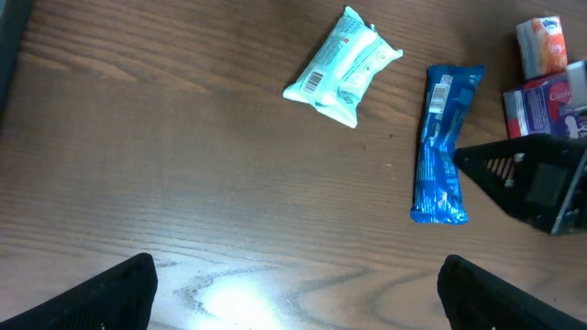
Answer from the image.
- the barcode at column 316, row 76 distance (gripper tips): 251 mm.
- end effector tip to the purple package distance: 400 mm.
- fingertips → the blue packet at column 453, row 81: 337 mm.
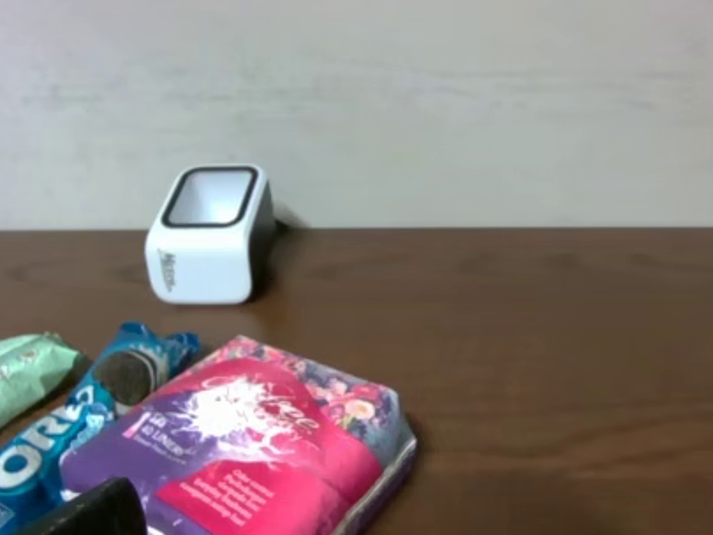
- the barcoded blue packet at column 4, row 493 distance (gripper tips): 276 mm.
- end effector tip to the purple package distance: 177 mm.
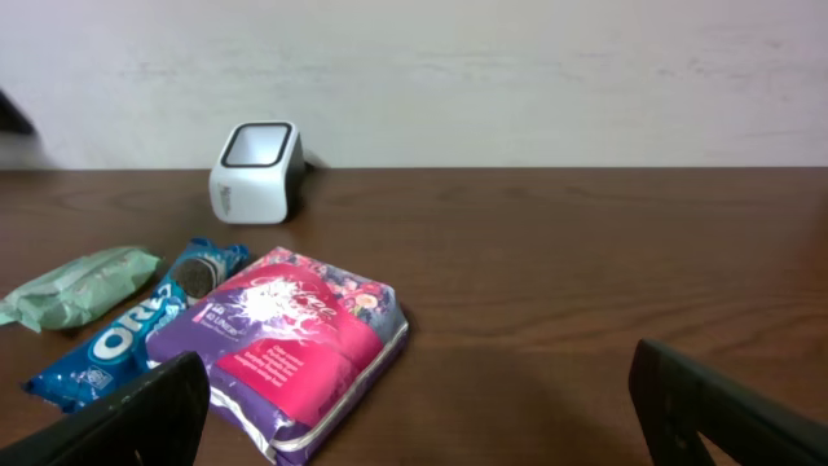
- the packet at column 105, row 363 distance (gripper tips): 276 mm.
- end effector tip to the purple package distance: 177 mm.
